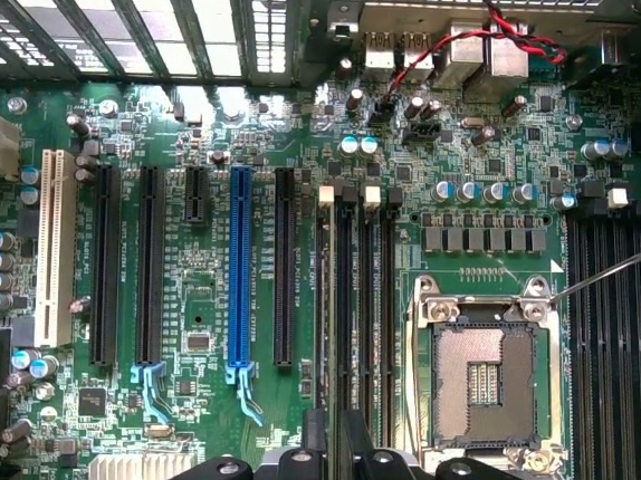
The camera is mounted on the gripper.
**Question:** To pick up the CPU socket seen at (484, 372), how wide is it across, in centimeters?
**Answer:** 4.9 cm

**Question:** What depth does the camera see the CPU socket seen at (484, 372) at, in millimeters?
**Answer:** 210 mm

